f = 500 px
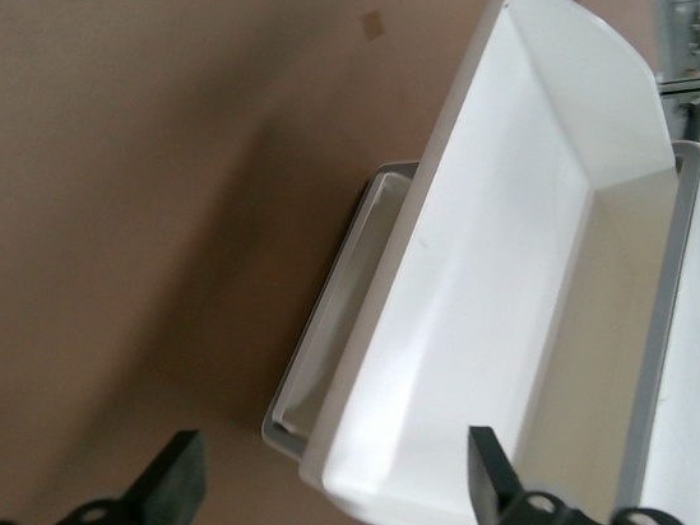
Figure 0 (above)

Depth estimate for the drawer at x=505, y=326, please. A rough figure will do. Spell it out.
thirty centimetres
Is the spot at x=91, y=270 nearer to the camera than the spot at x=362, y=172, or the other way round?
the spot at x=91, y=270
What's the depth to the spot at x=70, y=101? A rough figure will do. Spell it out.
thirty centimetres
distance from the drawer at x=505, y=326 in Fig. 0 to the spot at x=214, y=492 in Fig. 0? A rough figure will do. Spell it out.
twenty-seven centimetres
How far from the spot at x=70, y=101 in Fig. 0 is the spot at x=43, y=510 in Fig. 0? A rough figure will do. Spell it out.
twenty-five centimetres
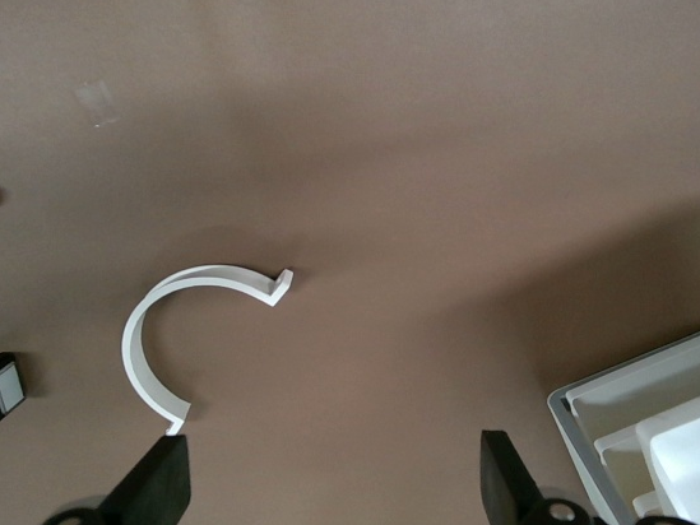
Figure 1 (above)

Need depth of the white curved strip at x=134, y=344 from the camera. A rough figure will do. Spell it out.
forty-four centimetres
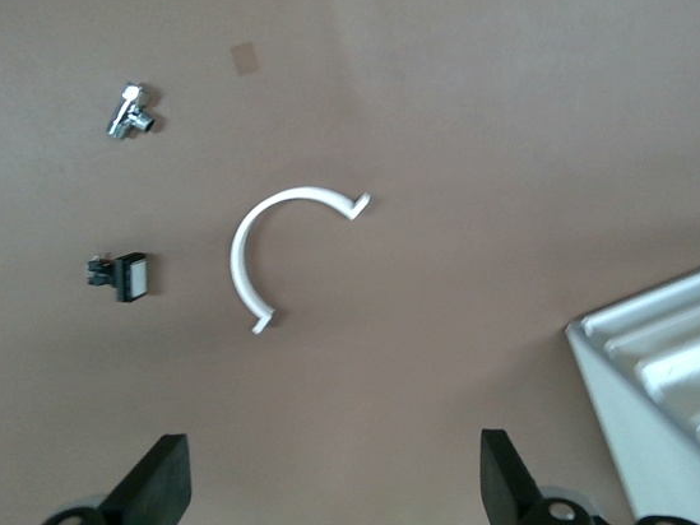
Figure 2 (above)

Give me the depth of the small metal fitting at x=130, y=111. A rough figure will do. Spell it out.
fifty-two centimetres
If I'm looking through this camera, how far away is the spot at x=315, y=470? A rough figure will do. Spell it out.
sixty-four centimetres
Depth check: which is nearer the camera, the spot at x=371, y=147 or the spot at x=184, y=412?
the spot at x=371, y=147
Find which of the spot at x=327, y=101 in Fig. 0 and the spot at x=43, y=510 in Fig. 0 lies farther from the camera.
the spot at x=327, y=101 in Fig. 0
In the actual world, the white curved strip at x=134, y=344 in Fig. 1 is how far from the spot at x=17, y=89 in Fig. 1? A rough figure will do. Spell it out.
twenty-two centimetres
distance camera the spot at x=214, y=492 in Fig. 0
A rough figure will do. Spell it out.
forty centimetres
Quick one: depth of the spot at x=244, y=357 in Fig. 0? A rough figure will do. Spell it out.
forty-one centimetres
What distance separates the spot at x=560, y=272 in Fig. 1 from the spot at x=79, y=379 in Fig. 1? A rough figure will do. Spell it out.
forty-five centimetres
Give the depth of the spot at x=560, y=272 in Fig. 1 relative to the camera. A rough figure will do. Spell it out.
forty-three centimetres
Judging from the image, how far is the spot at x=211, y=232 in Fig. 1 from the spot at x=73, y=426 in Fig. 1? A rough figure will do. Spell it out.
twenty-five centimetres
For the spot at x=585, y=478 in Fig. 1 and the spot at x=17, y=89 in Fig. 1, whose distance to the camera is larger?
the spot at x=585, y=478 in Fig. 1
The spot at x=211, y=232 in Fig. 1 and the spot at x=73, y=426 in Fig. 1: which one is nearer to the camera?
the spot at x=211, y=232 in Fig. 1
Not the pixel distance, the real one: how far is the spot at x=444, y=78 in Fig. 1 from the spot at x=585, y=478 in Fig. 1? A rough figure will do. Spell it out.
thirty-nine centimetres
